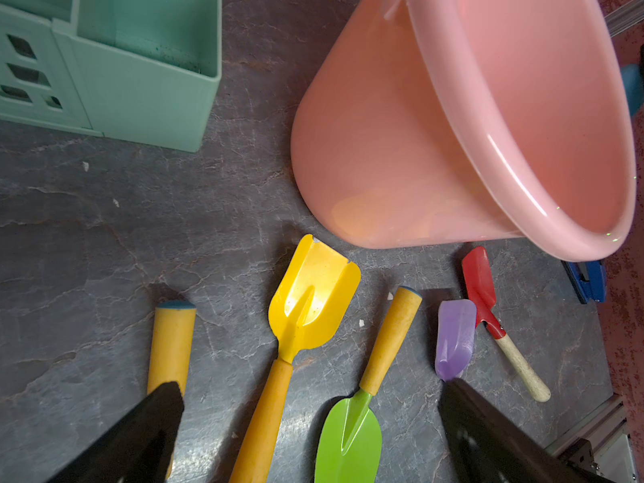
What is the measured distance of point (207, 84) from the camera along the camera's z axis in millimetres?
145

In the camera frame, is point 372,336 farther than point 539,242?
Yes

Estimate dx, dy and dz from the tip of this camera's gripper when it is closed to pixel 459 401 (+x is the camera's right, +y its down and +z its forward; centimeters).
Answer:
(4.7, -0.3, -0.9)

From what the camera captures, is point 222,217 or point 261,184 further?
point 261,184

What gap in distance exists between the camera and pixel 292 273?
232 millimetres

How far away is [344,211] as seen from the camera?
21.7cm

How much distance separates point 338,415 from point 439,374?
144mm

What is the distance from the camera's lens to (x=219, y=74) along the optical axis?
0.476 feet

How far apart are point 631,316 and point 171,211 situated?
34.08 inches

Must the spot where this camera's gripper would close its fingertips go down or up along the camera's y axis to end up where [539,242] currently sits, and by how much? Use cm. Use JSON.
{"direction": "up", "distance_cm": 4.9}

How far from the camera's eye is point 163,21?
19.3 centimetres

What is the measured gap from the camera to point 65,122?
170 mm

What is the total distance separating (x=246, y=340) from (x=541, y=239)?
20.0 centimetres

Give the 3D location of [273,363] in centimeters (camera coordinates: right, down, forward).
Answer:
(-4.0, 9.3, 22.1)

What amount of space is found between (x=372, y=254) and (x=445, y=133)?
0.195 metres

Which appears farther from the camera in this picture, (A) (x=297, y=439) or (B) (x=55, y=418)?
(A) (x=297, y=439)

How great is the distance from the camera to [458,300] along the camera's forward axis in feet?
1.106

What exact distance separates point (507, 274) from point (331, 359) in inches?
13.60

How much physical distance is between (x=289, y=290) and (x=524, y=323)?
0.422 metres

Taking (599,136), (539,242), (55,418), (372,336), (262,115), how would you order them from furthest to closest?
(372,336)
(262,115)
(599,136)
(55,418)
(539,242)

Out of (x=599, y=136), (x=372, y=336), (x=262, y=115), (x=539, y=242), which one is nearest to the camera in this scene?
(x=539, y=242)

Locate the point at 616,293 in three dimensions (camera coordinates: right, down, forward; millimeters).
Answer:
(628, 103, 607)

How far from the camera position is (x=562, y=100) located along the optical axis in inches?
8.45

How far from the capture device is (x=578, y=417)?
496 millimetres

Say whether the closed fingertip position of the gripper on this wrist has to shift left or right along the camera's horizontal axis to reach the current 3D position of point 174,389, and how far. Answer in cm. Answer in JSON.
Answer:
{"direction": "left", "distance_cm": 4.6}

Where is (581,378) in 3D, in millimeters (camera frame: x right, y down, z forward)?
(482, 239, 526)

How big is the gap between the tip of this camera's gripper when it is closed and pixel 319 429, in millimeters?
182
